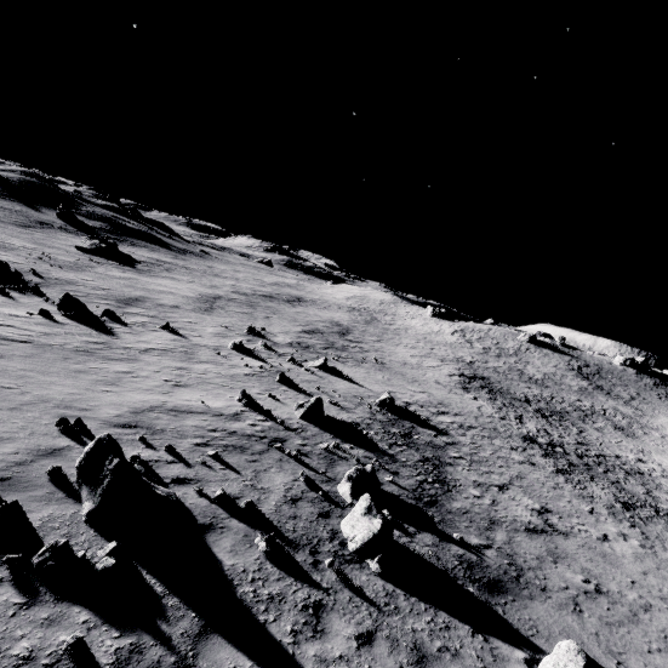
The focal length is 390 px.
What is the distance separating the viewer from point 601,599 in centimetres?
1203

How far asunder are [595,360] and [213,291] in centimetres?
7245

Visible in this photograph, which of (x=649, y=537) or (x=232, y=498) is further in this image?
(x=649, y=537)

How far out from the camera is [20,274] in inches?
1216

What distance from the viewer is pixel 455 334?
256 feet

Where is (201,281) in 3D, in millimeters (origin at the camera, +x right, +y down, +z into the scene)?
(-21445, -8262, 63827)

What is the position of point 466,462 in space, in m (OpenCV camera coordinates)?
(7.15, 7.01, 20.61)

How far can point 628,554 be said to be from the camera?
1588cm

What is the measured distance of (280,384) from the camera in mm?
23653

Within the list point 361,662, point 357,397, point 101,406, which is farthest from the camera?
point 357,397

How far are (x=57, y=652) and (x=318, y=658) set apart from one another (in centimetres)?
386

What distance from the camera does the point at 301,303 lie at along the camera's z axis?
74.4m

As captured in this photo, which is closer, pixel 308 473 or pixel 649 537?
pixel 308 473

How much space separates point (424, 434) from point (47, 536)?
19.4m

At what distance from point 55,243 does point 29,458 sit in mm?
62432

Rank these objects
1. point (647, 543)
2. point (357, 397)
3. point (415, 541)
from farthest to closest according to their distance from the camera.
1. point (357, 397)
2. point (647, 543)
3. point (415, 541)

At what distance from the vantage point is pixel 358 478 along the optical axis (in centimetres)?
1326

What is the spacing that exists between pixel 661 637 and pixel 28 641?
52.3 feet

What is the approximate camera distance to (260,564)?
819 centimetres

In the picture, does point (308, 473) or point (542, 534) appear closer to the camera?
point (308, 473)

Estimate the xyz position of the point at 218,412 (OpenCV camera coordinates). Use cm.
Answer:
(-483, 336, 1628)

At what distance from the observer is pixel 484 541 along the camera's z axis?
1309cm

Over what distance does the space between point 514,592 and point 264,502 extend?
7575 mm
